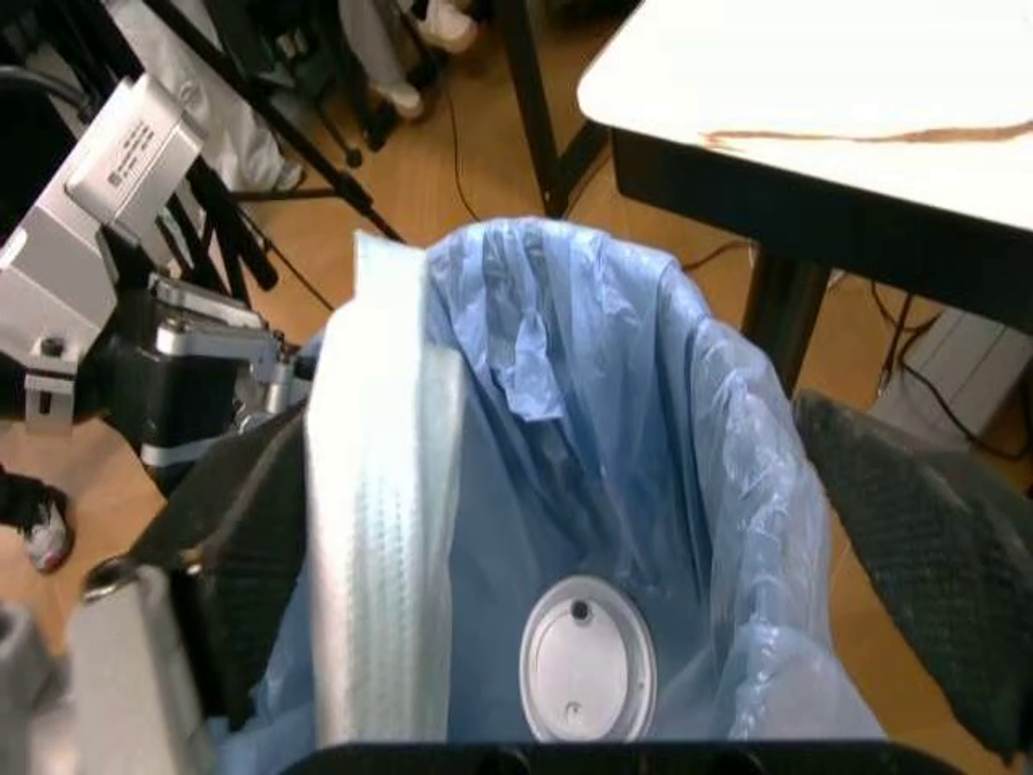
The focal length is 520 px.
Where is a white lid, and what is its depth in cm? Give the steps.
Location: (588, 659)
Opposite edges: (520, 658), (654, 658)
Apparent size = 654 - 520 = 134 px
True size ~ 8.2 cm
Distance = focal length * true size / apparent size = 520 * 8.2 / 134 = 31.8 cm
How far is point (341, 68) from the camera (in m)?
1.799
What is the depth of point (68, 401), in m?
0.172
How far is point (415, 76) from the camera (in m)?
1.887
